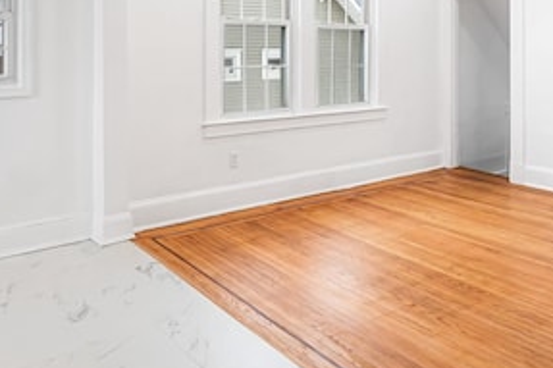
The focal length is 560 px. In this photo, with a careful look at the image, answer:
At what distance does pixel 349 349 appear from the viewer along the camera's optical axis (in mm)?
2652

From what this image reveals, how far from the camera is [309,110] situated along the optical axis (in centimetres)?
508

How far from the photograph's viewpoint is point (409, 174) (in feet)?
20.2

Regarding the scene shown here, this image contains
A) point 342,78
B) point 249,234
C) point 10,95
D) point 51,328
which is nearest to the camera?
point 51,328

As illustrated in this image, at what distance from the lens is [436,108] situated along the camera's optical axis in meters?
6.42

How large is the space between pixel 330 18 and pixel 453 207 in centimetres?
204

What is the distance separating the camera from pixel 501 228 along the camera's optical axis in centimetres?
445

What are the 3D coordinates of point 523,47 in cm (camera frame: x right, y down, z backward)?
(243, -139, -562)

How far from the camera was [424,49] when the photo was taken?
613 centimetres

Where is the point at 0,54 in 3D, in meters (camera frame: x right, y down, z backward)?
(-1.80, -0.84, -3.39)

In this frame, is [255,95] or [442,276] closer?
[442,276]

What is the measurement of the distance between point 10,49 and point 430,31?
4.49 m

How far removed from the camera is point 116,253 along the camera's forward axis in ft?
11.9

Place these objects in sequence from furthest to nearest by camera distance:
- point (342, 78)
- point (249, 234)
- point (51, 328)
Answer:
point (342, 78)
point (249, 234)
point (51, 328)

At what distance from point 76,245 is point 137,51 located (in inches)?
55.9

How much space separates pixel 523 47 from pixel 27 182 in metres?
4.76

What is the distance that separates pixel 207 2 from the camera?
13.6 feet

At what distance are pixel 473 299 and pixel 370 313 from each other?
596 millimetres

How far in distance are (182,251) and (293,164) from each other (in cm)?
166

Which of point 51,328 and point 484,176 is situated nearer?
point 51,328

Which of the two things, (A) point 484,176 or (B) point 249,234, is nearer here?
(B) point 249,234

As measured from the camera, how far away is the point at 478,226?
4.47 metres

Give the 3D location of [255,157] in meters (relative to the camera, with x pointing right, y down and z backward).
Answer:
(-0.19, -0.25, -4.73)
